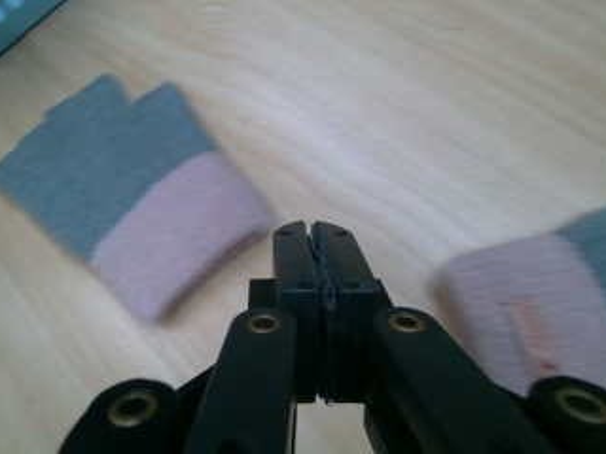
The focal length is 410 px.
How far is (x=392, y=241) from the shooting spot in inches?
7.71

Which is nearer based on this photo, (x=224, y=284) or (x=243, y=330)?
(x=243, y=330)

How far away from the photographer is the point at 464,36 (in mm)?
232

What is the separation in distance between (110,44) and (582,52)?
10.71 inches

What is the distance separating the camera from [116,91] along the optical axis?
240 millimetres

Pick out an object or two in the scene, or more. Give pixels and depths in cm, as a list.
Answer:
- pink cuff (129, 214): 20.1 cm

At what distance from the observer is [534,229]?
19.2 cm

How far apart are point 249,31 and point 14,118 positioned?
15.7 centimetres

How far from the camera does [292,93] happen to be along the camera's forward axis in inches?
9.05

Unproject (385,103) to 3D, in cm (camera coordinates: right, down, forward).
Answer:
(4.3, -6.6, 22.2)

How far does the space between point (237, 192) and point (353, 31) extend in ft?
0.400

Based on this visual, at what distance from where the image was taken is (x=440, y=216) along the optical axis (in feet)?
0.649

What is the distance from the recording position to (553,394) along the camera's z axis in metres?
0.058

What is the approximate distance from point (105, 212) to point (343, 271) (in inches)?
6.82

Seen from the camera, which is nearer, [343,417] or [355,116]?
[343,417]

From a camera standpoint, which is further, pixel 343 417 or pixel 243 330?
pixel 343 417

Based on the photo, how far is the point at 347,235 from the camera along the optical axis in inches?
3.82

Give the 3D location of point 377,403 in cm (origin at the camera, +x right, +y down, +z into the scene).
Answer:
(1.3, 3.1, 7.2)
